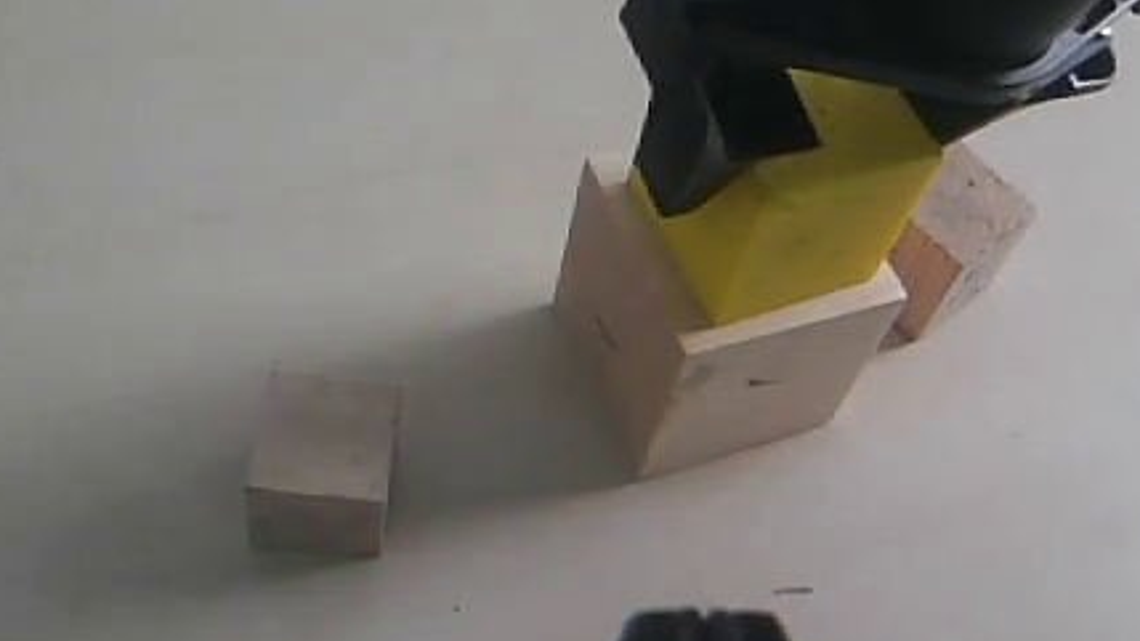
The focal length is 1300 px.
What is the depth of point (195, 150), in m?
0.48
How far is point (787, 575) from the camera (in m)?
0.44
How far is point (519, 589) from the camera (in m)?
0.41
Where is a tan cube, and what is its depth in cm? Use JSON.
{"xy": [697, 392], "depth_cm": 40.2}
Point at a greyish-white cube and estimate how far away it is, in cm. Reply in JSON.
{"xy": [320, 474], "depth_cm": 37.6}
